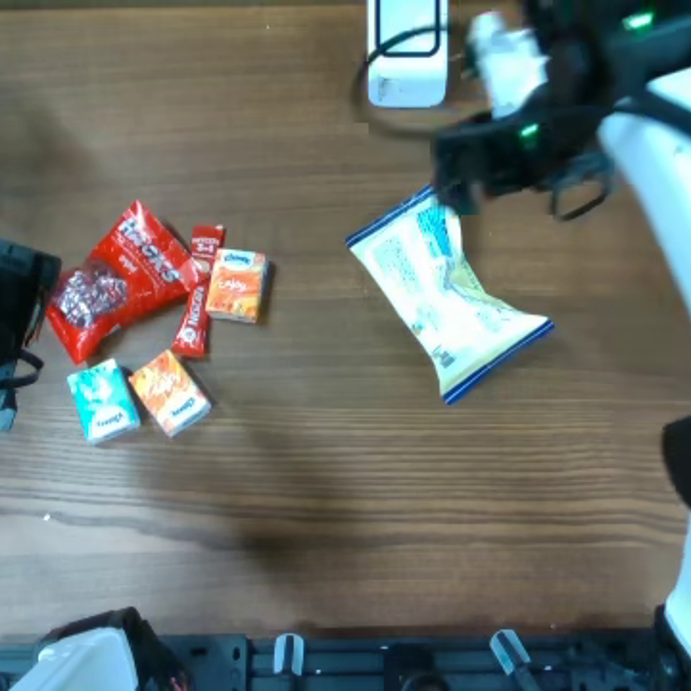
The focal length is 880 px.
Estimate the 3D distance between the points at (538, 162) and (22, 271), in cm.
39.2
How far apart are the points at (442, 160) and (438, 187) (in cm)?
5.9
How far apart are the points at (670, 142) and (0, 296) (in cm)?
46.5
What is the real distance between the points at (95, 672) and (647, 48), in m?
0.543
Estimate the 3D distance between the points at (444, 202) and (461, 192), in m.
0.051
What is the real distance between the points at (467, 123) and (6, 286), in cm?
36.0
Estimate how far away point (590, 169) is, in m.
0.678
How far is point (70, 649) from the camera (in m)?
0.637
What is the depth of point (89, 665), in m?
0.613
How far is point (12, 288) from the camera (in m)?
0.636
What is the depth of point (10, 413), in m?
0.665
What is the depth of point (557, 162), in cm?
63.5
